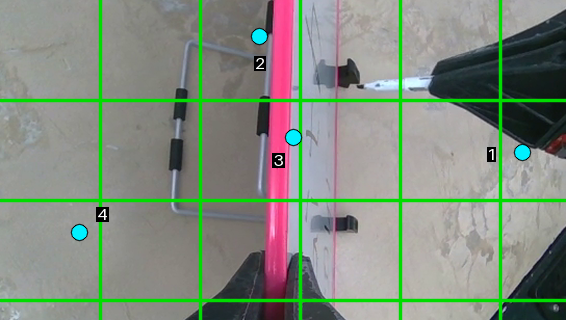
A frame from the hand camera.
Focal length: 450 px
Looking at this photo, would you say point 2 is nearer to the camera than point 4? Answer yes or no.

No.

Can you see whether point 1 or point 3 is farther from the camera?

Point 1.

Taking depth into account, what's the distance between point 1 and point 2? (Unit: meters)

Approx. 0.376 m.

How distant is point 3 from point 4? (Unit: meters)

Approx. 0.268 m.

